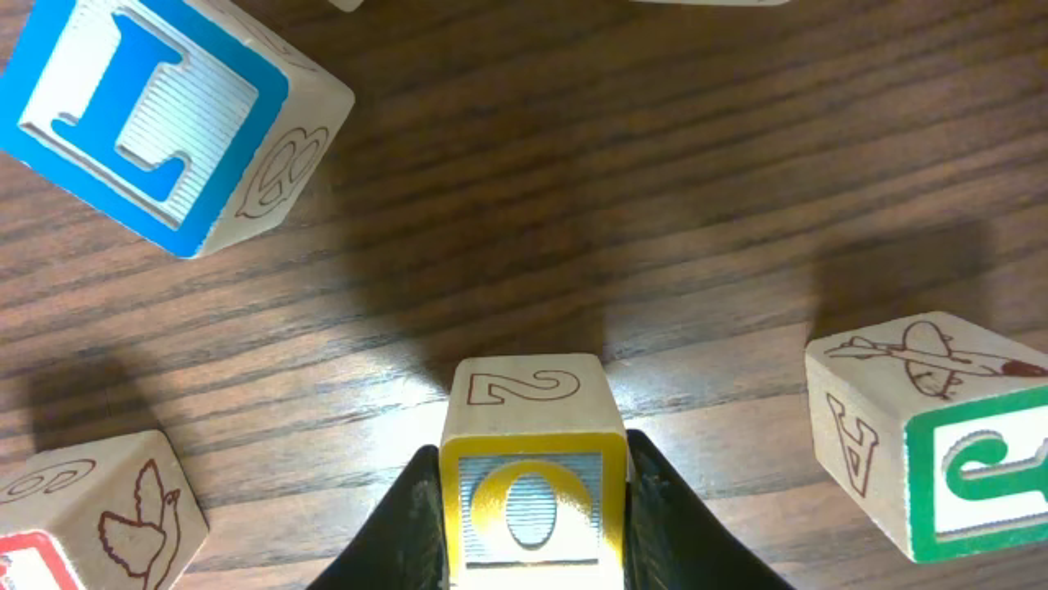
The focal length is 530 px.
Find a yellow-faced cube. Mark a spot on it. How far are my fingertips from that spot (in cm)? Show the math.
Where the fingertips would meet: pixel (517, 487), depth ≈ 9.5 cm
Yellow-faced cube: pixel (533, 444), depth ≈ 8.2 cm
Forward = object depth - fingertip depth = 8.2 - 9.5 = -1.3 cm
Right of the fingertips ≈ 0.2 cm
Down from the fingertips ≈ -1.1 cm
Distance = √(forward² + right² + down²) = √((-1.3)² + 0.2² + (-1.1)²) = 1.7 cm
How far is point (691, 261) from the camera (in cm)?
10.5
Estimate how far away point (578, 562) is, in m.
0.085
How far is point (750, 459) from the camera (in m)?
0.118
